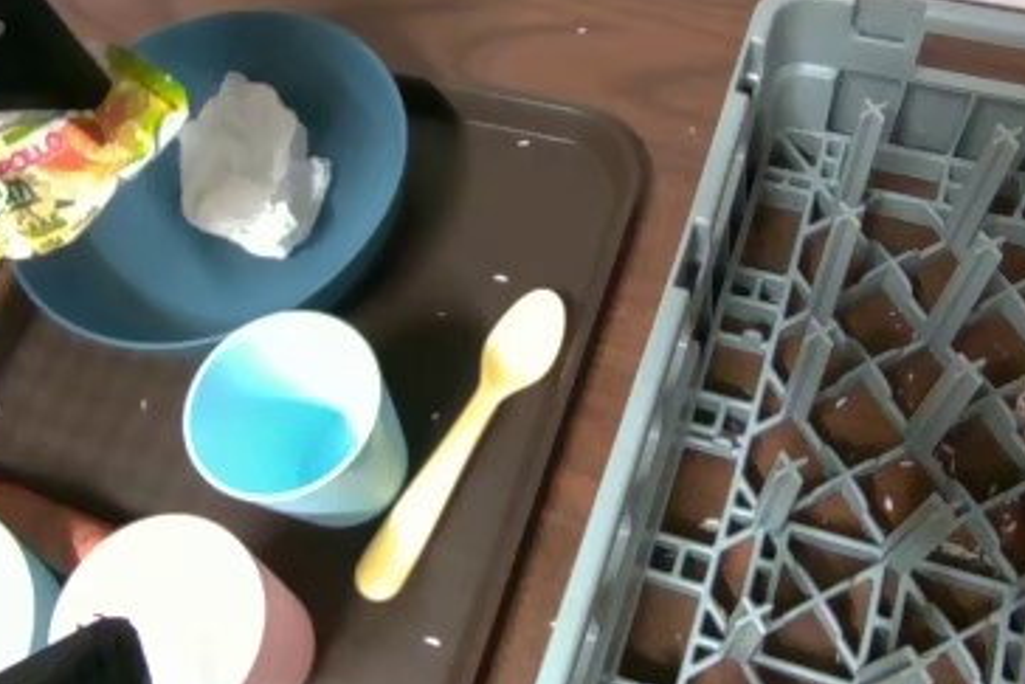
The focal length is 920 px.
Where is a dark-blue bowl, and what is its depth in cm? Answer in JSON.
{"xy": [153, 288], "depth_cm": 46.8}
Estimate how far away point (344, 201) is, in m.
0.480
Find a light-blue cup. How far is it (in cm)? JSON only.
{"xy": [291, 423], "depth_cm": 38.9}
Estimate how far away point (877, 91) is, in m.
0.432
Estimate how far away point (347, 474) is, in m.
0.346
